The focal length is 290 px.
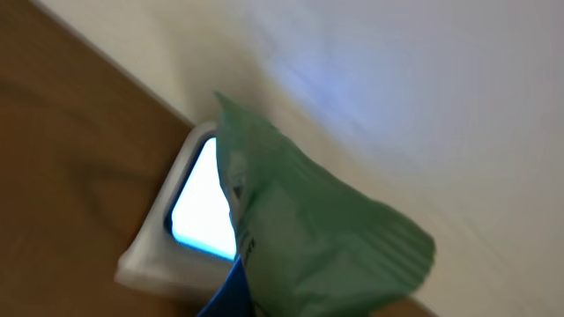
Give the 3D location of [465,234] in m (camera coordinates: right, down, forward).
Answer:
(0.193, 0.080, 0.293)

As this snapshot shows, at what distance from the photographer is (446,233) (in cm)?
30.2

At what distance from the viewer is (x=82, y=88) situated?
0.824 feet

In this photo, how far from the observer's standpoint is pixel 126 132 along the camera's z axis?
0.262m

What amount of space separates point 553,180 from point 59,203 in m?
0.371

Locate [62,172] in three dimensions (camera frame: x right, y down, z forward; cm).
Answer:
(-17.0, 1.2, 22.2)

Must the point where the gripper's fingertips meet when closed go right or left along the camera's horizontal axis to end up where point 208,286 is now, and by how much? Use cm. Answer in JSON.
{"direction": "left", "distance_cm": 5.6}

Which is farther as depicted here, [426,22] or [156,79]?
[156,79]

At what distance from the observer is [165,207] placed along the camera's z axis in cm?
19.3

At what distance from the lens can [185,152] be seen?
203 mm

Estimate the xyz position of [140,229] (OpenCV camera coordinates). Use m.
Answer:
(-0.118, 0.061, 0.242)

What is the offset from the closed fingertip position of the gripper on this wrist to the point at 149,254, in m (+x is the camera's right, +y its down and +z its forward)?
(-0.086, 0.030, 0.094)

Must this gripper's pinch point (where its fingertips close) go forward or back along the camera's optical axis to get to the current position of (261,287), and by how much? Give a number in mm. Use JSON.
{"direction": "back", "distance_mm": 31}

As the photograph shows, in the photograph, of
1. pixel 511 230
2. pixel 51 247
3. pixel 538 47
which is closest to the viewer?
pixel 538 47

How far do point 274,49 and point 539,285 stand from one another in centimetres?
38.1

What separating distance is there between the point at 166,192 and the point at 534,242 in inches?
13.02

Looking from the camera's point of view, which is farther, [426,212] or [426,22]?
[426,212]

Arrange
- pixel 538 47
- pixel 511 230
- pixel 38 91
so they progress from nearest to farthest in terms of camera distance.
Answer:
pixel 538 47, pixel 38 91, pixel 511 230

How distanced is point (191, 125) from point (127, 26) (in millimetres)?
107

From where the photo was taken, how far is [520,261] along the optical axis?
294 mm

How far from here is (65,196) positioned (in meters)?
0.218

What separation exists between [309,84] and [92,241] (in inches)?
8.18

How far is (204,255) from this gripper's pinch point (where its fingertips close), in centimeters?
13.1

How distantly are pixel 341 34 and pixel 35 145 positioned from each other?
0.240m

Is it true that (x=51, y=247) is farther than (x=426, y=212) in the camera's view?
No

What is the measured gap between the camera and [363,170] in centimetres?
27.3

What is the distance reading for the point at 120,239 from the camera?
23.1 cm
